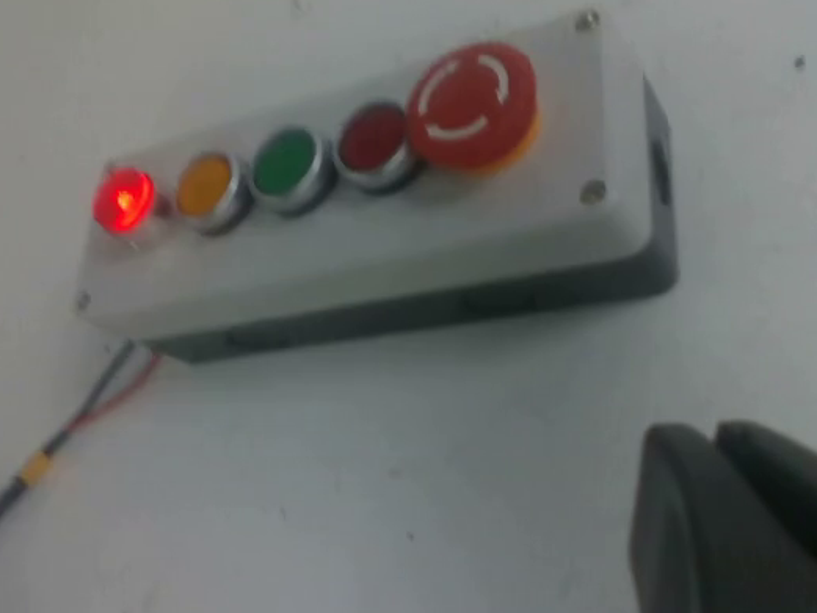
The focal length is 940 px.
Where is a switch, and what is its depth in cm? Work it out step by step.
Pixel: (124, 199)
Edges: (99, 224), (148, 176)
Size in pixels = sqrt((148 - 99)**2 + (224 - 176)**2) = 69 px
Real size ~ 2.4 cm
Depth = focal length * real size / size in pixels = 940 * 2.4 / 69 = 32.7 cm
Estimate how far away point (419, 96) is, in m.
0.268
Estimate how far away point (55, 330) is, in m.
0.455
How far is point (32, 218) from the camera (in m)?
0.499
